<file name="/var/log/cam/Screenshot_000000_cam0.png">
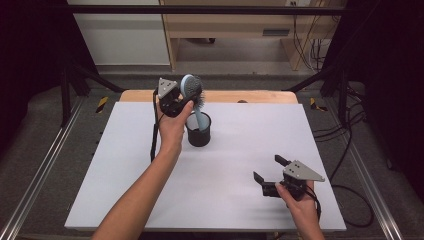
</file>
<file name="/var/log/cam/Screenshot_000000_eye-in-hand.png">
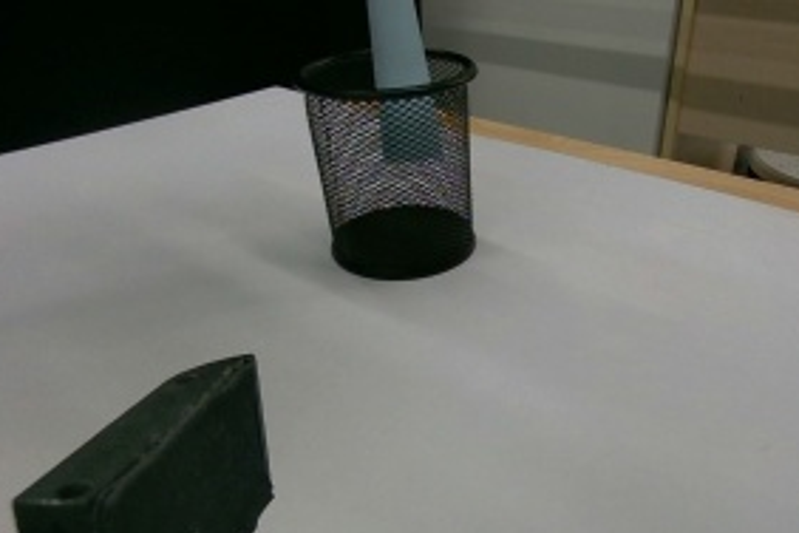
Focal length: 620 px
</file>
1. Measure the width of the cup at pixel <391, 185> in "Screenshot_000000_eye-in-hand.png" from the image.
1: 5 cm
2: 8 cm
2
